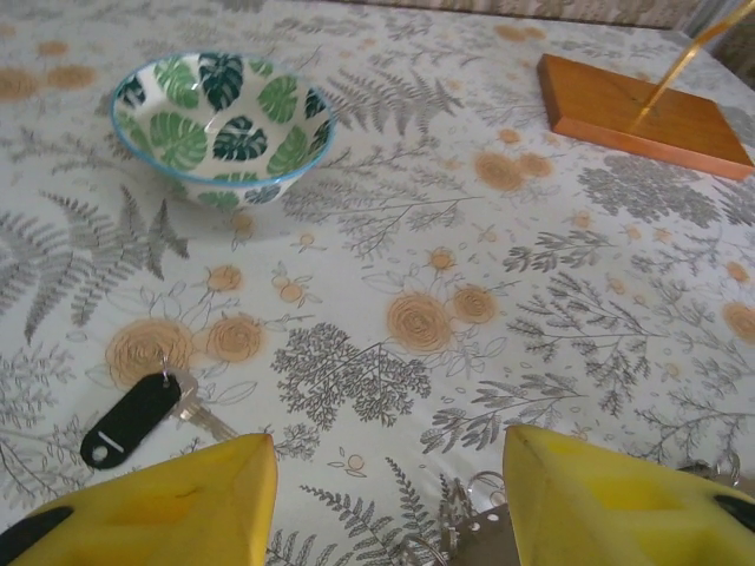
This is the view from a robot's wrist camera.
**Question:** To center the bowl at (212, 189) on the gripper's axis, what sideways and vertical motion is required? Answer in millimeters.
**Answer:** 91 mm to the left and 11 mm up to line up with the bowl.

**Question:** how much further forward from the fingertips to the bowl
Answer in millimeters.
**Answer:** 170 mm from the fingertips.

